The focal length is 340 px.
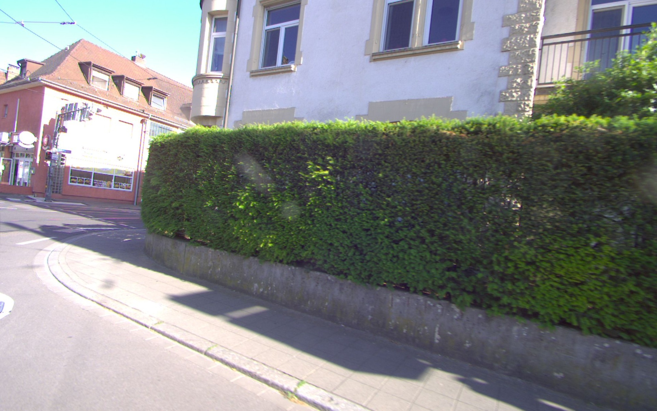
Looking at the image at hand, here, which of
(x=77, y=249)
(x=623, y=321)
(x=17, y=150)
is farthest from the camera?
(x=17, y=150)

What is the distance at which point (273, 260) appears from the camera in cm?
493

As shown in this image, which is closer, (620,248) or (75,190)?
(620,248)

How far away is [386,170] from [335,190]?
71 cm

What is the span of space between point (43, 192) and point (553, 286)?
2955cm

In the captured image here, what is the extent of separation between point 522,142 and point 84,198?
2981cm

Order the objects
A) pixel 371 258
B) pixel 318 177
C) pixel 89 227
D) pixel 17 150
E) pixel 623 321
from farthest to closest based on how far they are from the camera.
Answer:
pixel 17 150 → pixel 89 227 → pixel 318 177 → pixel 371 258 → pixel 623 321

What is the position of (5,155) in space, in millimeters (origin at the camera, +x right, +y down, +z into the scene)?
(-24604, -4304, 25592)

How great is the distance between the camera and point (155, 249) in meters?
6.76

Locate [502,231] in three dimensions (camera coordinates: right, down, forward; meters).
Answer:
(1.78, 0.16, 3.47)

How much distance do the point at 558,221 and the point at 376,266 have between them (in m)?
1.93

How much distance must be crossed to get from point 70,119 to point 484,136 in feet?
85.1

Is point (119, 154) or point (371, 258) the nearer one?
point (371, 258)

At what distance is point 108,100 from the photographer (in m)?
26.1

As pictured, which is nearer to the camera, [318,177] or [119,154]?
[318,177]

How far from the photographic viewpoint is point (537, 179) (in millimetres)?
3343

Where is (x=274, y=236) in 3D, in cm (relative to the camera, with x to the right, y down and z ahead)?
(-81, 30, 487)

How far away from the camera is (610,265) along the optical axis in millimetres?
3011

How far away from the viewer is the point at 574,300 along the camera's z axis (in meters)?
3.15

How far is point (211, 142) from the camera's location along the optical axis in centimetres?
575

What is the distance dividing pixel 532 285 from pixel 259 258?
12.5 ft

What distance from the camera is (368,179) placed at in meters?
4.22

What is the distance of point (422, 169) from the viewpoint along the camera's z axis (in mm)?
3881
